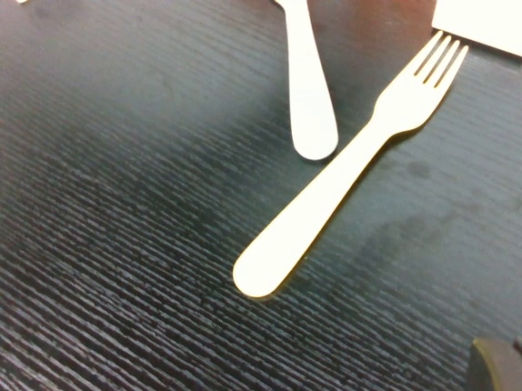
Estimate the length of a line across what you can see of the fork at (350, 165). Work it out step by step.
Actual span ≈ 17.8 cm
Edges: (240, 289), (458, 45)
Span in the image = √((458 − 240)² + (289 − 45)²) = 327 px
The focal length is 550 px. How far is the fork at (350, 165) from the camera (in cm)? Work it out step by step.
Depth = focal length × actual span / span in the image = 550 × 17.8 / 327 = 29.9 cm
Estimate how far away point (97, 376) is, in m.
0.257
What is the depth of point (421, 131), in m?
0.289
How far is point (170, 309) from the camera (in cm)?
26.5
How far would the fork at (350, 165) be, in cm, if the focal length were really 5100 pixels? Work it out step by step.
Depth = focal length × actual span / span in the image = 5100 × 17.8 / 327 = 277.6 cm
